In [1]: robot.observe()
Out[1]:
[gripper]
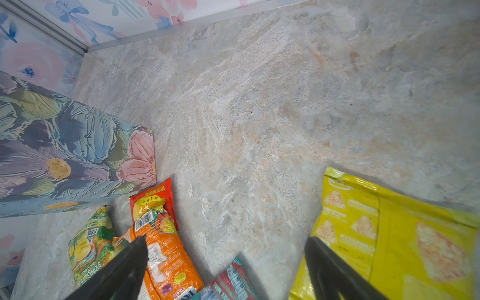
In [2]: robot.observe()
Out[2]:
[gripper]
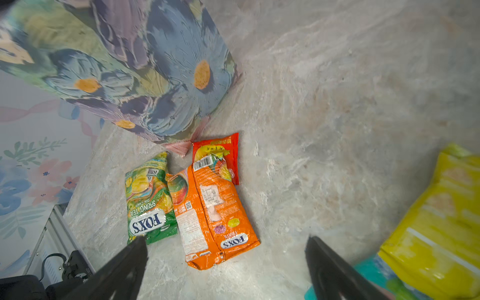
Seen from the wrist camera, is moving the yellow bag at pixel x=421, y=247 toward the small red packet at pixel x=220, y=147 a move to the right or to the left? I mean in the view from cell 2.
left
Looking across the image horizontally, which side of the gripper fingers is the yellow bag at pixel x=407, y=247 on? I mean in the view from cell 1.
right
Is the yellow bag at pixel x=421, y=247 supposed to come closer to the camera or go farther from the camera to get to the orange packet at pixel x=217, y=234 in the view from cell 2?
farther
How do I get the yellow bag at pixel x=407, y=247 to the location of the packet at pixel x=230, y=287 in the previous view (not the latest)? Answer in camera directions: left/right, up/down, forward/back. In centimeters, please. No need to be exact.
16 to the left; 8 down; 6 forward
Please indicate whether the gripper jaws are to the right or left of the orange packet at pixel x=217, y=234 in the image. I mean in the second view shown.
right
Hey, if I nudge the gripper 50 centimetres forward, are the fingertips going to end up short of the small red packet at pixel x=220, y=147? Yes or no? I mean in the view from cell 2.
no
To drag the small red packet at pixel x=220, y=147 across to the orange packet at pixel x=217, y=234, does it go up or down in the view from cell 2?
down
